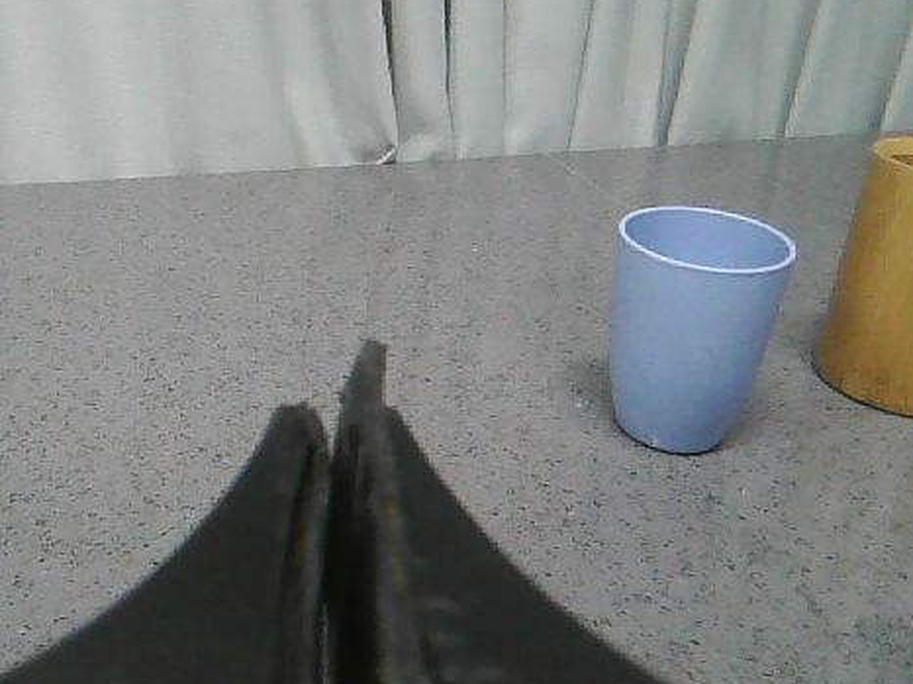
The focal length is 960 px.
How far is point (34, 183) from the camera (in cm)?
78.9
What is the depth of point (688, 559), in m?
0.405
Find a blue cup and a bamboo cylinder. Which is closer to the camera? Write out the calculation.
Blue cup: at (698, 328), depth ≈ 43.2 cm
Bamboo cylinder: at (908, 275), depth ≈ 48.3 cm
Compare the depths: 43.2 < 48.3
Answer: blue cup
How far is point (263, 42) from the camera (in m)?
0.798
